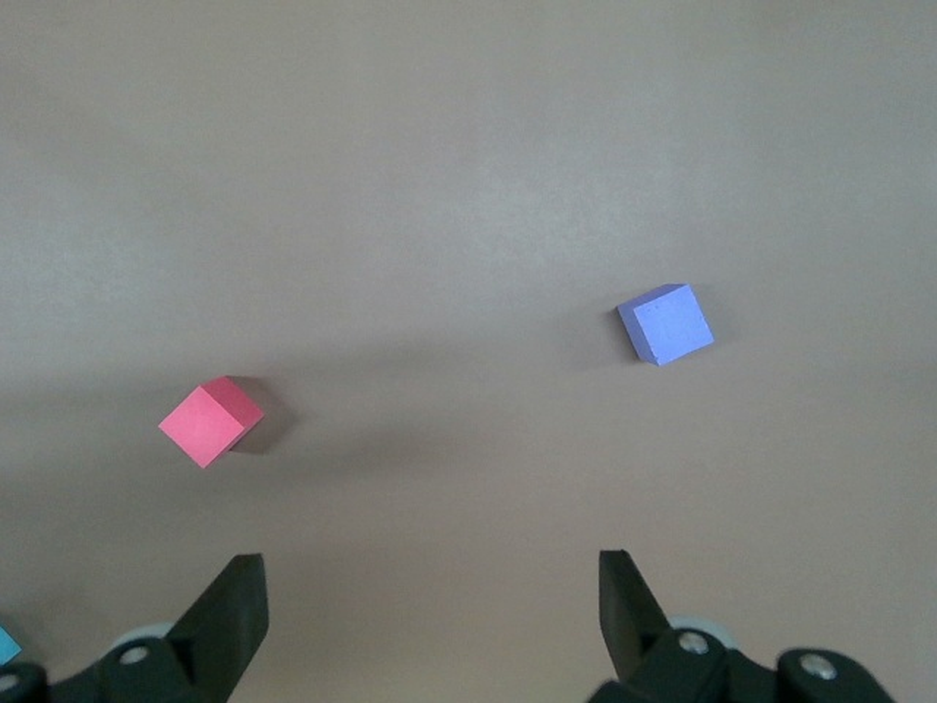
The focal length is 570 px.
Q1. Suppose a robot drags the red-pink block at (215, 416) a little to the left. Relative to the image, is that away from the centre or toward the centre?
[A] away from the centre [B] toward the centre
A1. A

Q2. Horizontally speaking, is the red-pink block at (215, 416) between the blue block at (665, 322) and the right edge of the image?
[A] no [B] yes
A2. A

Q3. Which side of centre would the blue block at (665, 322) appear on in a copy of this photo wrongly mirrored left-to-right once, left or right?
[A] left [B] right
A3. A

